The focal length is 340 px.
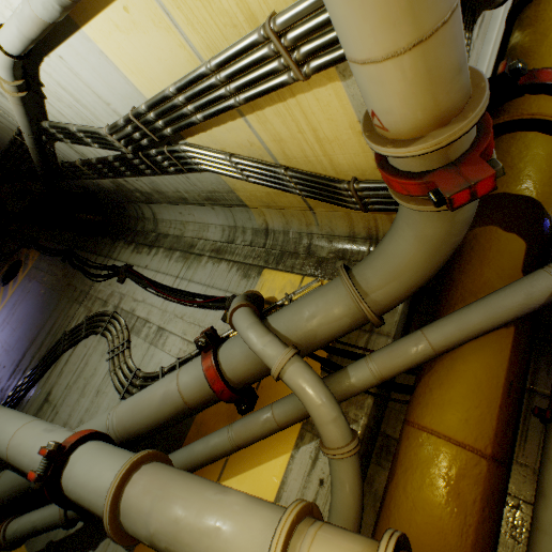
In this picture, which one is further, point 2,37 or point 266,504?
point 2,37

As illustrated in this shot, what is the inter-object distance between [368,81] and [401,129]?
1.06 ft

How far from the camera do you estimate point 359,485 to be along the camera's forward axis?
278cm

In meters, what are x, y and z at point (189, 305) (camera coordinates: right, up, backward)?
(-1.29, -0.42, -5.03)

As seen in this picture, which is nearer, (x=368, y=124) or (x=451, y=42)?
(x=451, y=42)

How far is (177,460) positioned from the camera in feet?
11.6

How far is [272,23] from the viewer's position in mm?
1958

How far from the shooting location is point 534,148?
3.31 m

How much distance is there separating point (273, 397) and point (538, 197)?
3156 mm

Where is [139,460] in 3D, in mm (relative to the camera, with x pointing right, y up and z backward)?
(-1115, -1485, -2823)

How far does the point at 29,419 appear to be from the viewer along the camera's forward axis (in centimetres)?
396

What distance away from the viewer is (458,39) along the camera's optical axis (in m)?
1.49

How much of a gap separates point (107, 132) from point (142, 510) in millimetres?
3976

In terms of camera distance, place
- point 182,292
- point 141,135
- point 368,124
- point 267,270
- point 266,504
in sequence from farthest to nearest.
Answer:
point 182,292 → point 267,270 → point 141,135 → point 266,504 → point 368,124

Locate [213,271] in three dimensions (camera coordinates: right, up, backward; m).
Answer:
(-0.97, 0.09, -5.20)

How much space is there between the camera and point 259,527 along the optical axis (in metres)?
2.11

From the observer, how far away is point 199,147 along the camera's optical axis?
372 cm

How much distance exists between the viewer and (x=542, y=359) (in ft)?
10.4

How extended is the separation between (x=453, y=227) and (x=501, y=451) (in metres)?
1.62

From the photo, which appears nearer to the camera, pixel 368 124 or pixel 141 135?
pixel 368 124

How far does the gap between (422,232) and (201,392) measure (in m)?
2.48

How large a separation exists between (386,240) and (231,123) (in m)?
1.82

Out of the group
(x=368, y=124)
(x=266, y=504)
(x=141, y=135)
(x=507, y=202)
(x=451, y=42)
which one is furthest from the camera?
(x=141, y=135)
